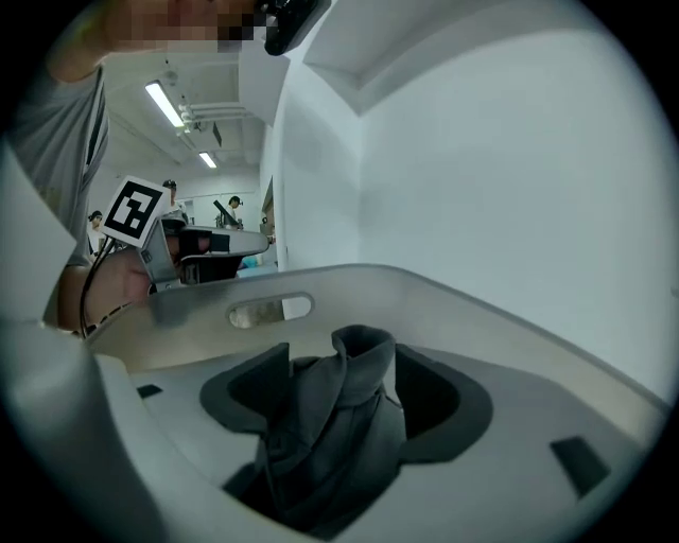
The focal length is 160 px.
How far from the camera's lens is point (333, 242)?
37.2 centimetres

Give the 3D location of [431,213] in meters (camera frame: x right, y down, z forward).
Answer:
(0.154, -0.096, 0.239)

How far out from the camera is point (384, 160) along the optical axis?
303mm

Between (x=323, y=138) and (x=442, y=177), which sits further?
(x=323, y=138)

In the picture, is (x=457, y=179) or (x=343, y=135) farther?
(x=343, y=135)

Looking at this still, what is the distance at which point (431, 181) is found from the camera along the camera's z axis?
225mm

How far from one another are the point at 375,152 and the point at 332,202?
6.30 inches

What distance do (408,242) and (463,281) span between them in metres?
0.12

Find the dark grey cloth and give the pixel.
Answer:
(329,445)

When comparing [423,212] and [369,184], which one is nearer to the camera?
[423,212]

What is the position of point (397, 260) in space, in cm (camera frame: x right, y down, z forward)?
(12.3, -2.3, 32.8)

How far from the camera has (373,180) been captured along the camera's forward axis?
343mm

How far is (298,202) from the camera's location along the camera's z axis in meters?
0.31

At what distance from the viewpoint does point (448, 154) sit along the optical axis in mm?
185

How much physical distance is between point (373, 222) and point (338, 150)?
0.618 ft

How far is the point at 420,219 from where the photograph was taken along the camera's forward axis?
0.854 feet

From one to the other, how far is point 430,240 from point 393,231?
9.0 cm

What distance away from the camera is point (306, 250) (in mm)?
349
